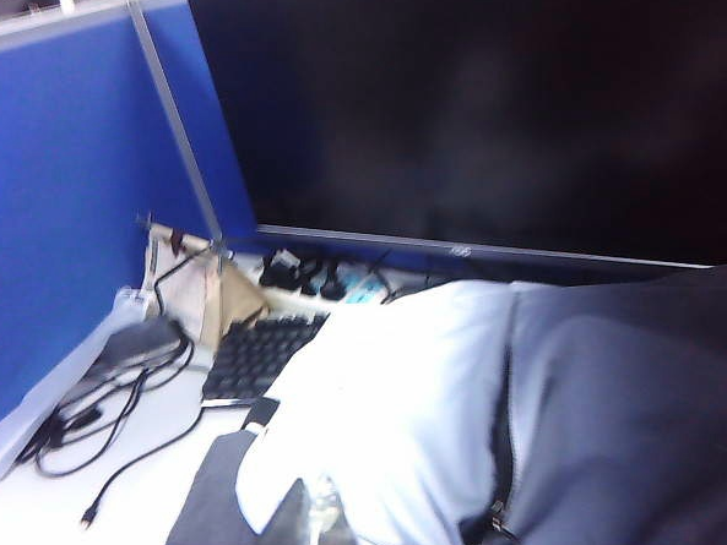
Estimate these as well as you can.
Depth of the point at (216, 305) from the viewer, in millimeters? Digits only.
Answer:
781
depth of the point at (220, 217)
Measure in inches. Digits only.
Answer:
40.4
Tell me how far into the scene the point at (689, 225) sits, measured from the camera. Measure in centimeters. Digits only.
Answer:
52.3
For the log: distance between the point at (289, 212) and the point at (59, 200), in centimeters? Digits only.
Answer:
32.5
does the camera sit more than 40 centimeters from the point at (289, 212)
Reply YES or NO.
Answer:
YES
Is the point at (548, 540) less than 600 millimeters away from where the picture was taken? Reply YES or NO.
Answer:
YES
